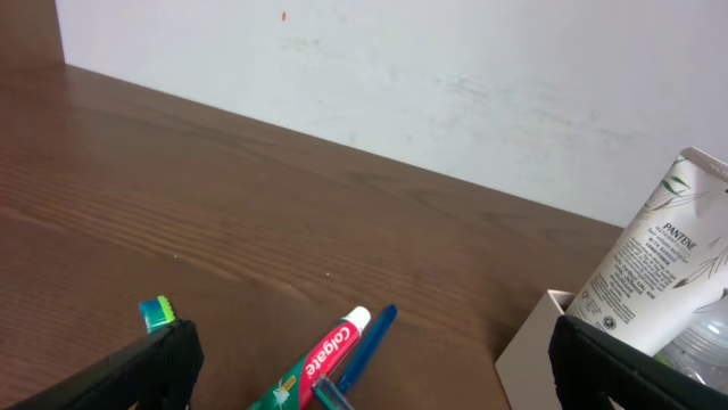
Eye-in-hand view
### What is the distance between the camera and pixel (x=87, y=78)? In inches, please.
I'd say 23.2 inches.

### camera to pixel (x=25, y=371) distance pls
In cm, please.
Looks like 22.1 centimetres.

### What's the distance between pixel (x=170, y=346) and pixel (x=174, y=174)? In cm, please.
Somewhere around 39.7 centimetres.

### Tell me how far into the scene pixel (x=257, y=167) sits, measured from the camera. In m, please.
About 0.493 metres.

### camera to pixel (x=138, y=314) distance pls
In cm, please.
Approximately 27.1 centimetres.

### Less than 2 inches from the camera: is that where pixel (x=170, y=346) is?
nope

